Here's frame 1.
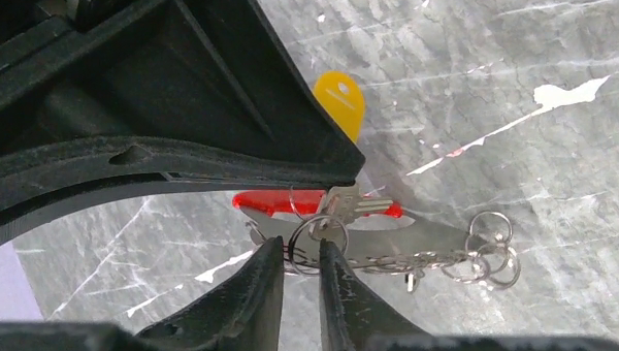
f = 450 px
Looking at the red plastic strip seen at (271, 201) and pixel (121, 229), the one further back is pixel (121, 229).
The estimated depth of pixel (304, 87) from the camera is 14.4 cm.
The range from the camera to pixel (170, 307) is 40.9 cm.
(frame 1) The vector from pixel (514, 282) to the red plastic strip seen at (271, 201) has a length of 15.6 cm.
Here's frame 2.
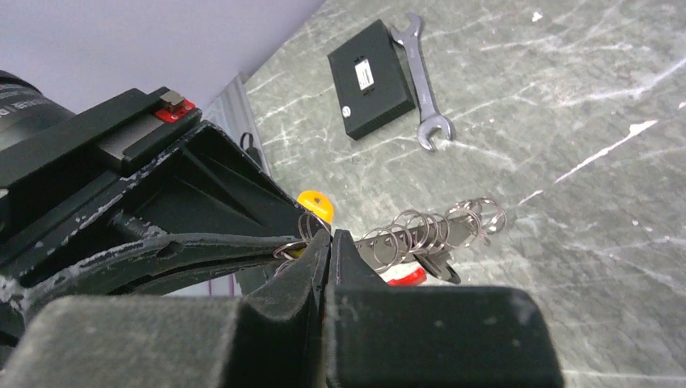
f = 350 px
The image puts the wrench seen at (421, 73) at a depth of 47.7 cm.
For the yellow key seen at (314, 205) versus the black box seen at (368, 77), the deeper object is the black box.
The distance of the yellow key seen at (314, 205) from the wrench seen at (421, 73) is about 35.5 cm.
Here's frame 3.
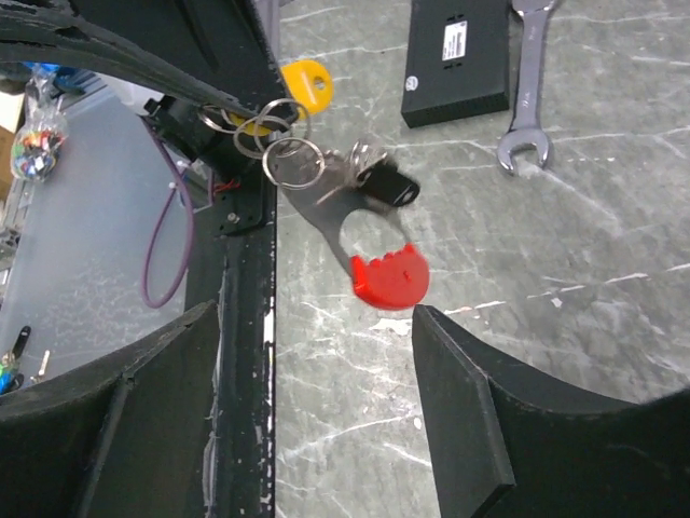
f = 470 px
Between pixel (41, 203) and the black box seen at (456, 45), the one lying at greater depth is pixel (41, 203).
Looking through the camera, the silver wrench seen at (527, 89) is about 43.4 cm away.
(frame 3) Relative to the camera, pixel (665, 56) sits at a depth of 39.6 cm.
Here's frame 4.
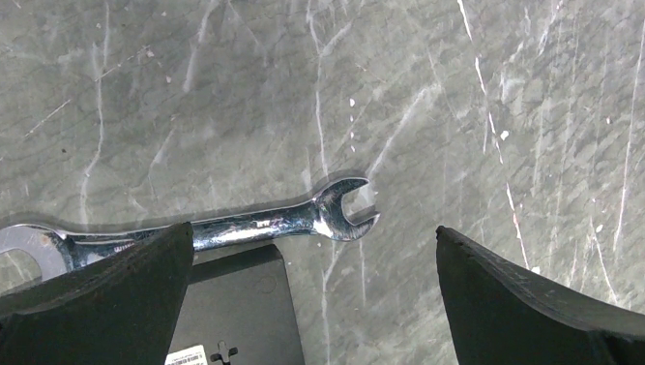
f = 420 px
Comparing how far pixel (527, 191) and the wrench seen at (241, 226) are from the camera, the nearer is the wrench seen at (241, 226).
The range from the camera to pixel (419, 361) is 32.3 cm.
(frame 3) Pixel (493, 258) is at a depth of 39.6 cm.
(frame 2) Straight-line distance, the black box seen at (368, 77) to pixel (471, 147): 18.3 cm.
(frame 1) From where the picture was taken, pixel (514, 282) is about 25.2 cm away.
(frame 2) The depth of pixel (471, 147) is 41.7 cm.
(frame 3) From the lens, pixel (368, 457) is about 37.8 cm away.
